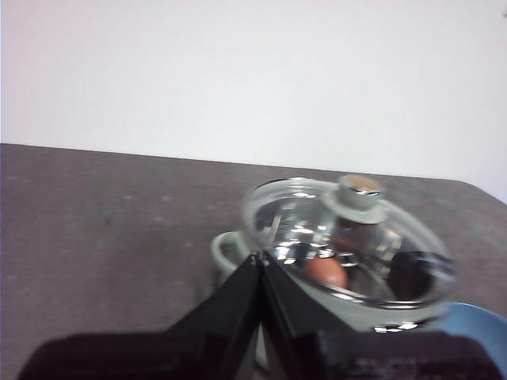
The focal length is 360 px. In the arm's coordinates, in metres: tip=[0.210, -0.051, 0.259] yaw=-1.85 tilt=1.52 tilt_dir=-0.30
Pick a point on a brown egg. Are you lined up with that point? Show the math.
Brown egg: pixel (326, 273)
Where the gripper would land if lowered vertically: below the picture
Gap right in the picture ≈ 0.112 m
Gap up in the picture ≈ 0.237 m
Picture right, in the arm's axes = (cos(yaw), sin(yaw)) = (cos(-1.85), sin(-1.85)) = (-0.276, -0.961)
Picture up, in the arm's axes = (-sin(yaw), cos(yaw)) = (0.961, -0.276)
Move = gap right · picture right + gap up · picture up = 0.112 · (-0.276, -0.961) + 0.237 · (0.961, -0.276) = (0.197, -0.173) m
Target = tip + move = (0.210, -0.051) + (0.197, -0.173) = (0.407, -0.224) m
Length of the move = √(0.197² + (-0.173)²) = 0.262 m
Lined up (within 0.02 m)? 0.262 ≥ 0.02, so no
